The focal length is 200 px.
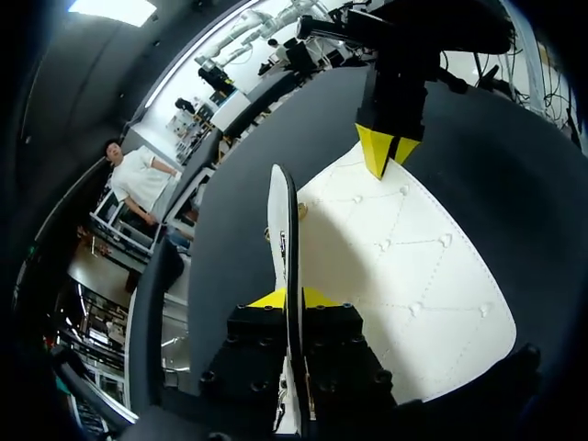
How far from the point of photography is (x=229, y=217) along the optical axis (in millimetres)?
437

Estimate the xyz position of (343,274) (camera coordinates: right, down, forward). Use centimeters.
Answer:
(3.5, 3.9, 13.2)

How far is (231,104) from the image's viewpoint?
131.1 centimetres

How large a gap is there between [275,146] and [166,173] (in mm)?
1998

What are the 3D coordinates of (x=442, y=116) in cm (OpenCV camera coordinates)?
(20.4, -14.2, 18.0)

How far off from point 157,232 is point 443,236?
3.752m

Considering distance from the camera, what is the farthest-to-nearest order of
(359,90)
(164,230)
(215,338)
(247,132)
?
(164,230) → (247,132) → (359,90) → (215,338)

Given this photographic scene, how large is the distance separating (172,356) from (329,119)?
2465 mm

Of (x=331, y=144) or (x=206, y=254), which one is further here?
(x=206, y=254)

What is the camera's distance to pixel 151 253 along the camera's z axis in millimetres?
2198

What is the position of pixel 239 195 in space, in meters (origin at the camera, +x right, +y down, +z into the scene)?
(-0.132, -0.058, 0.460)

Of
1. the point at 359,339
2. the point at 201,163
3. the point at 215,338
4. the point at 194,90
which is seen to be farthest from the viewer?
the point at 194,90

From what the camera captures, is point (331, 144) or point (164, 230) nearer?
point (331, 144)

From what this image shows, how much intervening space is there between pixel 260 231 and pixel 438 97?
14.73 inches

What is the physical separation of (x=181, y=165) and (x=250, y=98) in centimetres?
423.2

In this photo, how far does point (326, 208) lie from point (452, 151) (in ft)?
0.544

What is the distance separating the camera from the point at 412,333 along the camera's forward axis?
82 mm

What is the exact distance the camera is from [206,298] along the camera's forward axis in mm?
338

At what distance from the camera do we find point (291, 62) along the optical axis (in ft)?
10.781

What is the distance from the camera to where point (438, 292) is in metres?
0.082

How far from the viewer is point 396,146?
13.0 centimetres

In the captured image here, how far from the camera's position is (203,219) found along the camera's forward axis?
57.6 cm

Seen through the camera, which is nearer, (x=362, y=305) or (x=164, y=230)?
(x=362, y=305)
